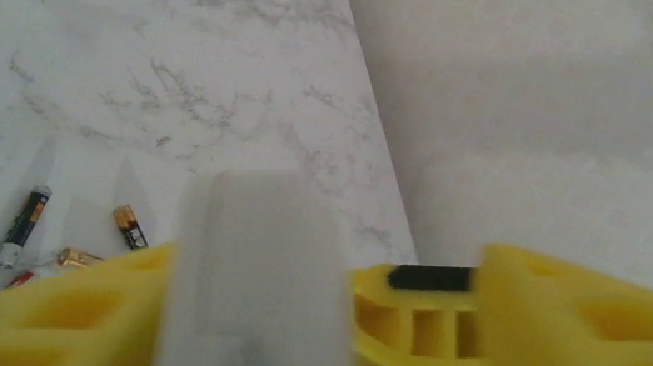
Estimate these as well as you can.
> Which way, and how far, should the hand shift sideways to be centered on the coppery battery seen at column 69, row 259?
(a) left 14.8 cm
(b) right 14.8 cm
a
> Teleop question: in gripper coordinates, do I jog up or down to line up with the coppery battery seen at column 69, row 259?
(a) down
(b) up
a
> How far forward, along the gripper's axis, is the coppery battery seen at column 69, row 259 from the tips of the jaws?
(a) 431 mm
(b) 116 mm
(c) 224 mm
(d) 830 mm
b
